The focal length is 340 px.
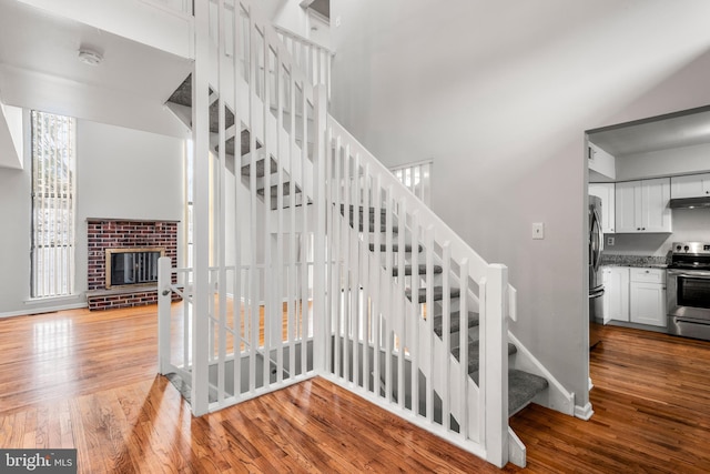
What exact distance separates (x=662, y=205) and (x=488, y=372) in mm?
4726

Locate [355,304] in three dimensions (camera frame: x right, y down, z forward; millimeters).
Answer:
(4, 519, 2631)

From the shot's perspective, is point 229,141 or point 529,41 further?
point 229,141

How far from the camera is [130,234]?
20.2 feet

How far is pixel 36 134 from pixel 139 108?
3.77 m

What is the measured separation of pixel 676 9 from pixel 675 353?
135 inches

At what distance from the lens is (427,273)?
2104 mm

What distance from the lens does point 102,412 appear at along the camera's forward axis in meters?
2.29

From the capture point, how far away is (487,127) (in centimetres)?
283

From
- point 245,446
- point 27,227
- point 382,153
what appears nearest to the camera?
point 245,446

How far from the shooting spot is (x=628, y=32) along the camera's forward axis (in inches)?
83.9

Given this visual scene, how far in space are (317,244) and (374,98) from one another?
1.97 m

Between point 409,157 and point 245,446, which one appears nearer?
point 245,446

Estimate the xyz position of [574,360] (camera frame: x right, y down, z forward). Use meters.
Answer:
(1.52, 0.86, 2.38)

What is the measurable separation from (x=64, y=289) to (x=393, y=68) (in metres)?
6.11

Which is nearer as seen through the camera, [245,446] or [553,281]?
[245,446]

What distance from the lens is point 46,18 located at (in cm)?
185

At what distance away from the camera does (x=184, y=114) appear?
3.05m

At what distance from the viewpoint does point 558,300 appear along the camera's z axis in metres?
2.45

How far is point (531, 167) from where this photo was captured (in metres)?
2.57

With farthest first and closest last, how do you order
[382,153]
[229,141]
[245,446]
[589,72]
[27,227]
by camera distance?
[27,227]
[382,153]
[229,141]
[589,72]
[245,446]

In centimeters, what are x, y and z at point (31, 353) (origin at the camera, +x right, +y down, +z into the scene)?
(-333, 120, 353)

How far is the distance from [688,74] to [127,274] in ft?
24.2
